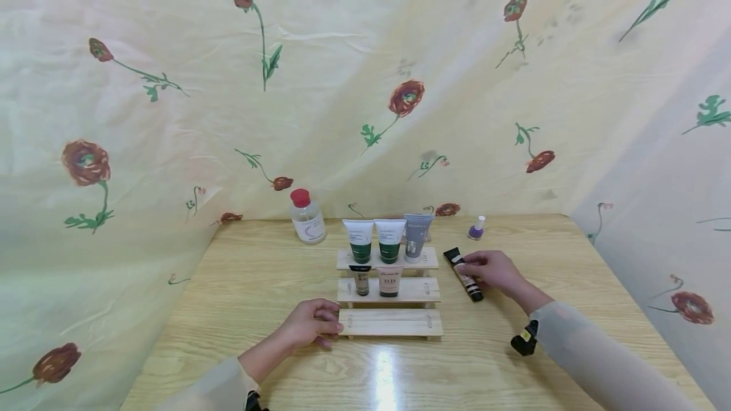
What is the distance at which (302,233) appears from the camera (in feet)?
2.308

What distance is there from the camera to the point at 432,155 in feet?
1.998

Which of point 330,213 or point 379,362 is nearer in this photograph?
point 379,362

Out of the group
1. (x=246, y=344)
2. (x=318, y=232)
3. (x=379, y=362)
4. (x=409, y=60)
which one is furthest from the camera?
(x=318, y=232)

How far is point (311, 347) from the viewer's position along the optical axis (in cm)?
53.5

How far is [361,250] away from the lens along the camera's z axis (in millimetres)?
514

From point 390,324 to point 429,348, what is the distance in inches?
3.36

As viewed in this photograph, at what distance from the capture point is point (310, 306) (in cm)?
52.6

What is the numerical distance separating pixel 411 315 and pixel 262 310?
1.069 feet

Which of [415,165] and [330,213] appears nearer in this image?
[415,165]

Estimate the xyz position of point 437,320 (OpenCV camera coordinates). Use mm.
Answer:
(155, 245, 519)

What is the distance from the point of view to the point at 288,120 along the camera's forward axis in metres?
0.535

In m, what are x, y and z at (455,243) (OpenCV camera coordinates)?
(0.254, 0.109, 0.696)

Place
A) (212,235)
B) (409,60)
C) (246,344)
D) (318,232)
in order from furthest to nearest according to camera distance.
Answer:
(212,235), (318,232), (246,344), (409,60)

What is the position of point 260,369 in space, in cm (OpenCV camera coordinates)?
(-14.6, 27.8, 41.2)

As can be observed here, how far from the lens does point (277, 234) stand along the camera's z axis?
0.777m

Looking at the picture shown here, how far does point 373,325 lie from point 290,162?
424 mm

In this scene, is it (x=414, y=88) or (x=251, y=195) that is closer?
(x=414, y=88)

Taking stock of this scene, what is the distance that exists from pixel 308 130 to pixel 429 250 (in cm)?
37.0

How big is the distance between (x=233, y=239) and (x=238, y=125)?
0.374 metres

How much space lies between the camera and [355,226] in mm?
468

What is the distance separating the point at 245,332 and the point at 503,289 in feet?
1.769

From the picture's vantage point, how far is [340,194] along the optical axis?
0.718m
